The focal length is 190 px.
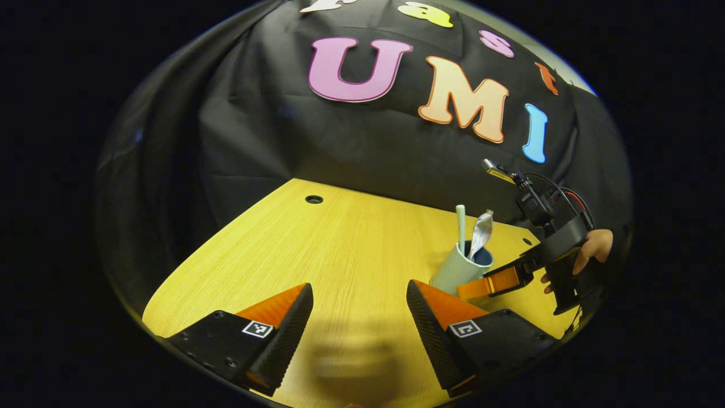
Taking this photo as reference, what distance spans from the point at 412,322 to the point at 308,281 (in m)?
0.19

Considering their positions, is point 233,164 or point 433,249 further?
point 233,164

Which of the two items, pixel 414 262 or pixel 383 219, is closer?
pixel 414 262

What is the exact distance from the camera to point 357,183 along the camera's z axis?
0.64m

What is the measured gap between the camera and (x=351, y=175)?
2.041ft

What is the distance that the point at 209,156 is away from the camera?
1.500 ft

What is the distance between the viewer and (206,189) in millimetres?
515

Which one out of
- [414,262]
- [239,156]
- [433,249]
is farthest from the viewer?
[239,156]

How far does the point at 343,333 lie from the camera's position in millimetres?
197

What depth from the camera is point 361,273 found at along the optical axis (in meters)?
0.32

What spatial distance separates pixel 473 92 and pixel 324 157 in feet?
1.93

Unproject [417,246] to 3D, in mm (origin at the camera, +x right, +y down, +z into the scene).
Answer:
(136, 120, 427)

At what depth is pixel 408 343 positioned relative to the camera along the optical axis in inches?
7.39

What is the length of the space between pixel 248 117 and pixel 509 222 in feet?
3.80

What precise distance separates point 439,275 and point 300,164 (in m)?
0.57

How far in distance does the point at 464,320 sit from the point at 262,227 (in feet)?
1.38

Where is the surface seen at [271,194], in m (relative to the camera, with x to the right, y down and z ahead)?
(-0.284, -0.034, 0.522)

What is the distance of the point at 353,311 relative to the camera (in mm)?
237

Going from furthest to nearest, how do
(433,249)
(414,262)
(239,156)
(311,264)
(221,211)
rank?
(221,211) > (239,156) > (433,249) > (414,262) > (311,264)

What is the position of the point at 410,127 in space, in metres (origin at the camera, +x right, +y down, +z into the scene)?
(0.153, -0.275, 0.518)

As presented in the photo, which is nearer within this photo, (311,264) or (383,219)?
(311,264)

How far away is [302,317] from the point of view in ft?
0.34

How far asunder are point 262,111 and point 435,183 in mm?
658
